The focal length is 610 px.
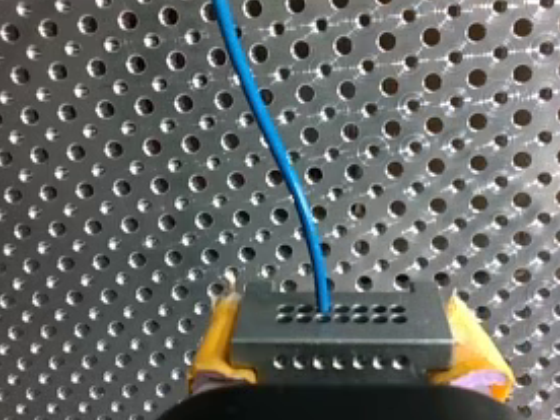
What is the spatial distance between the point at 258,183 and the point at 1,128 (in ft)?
0.44

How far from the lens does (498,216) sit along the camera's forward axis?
0.30 meters

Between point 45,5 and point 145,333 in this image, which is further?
point 145,333

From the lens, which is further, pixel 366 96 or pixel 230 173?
pixel 230 173

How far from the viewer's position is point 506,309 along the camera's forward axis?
306 millimetres

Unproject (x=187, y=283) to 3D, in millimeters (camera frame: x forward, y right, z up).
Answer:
(334, -50, -40)

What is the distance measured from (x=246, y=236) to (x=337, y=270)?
5.1 cm

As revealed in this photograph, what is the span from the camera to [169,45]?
0.30 m

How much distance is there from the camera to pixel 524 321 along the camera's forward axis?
12.06 inches

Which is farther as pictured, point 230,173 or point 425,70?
point 230,173

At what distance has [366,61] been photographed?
0.29 m

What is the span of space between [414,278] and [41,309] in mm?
208

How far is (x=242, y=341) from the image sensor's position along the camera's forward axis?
11.7cm

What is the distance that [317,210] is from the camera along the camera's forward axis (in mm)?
314

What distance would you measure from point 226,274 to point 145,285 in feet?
0.15

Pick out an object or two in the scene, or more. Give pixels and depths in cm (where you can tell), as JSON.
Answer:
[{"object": "blue cable", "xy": [268, 124]}, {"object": "connector", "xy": [343, 323], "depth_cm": 11.9}]

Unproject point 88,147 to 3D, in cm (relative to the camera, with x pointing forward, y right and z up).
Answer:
(32.1, -9.6, 3.2)

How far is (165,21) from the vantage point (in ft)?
0.98
